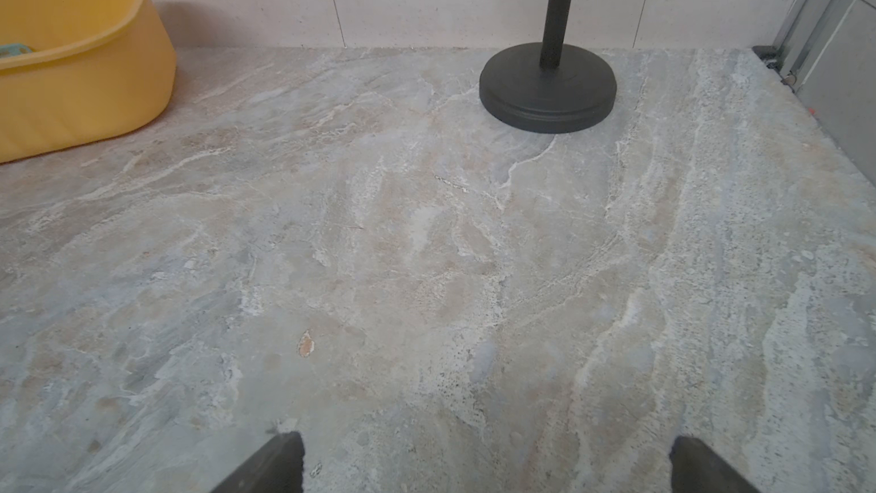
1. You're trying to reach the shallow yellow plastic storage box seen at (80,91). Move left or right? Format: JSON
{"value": "left"}
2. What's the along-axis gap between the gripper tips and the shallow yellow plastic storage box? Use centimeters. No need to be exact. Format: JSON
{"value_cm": 21}
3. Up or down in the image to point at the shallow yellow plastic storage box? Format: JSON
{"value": "up"}
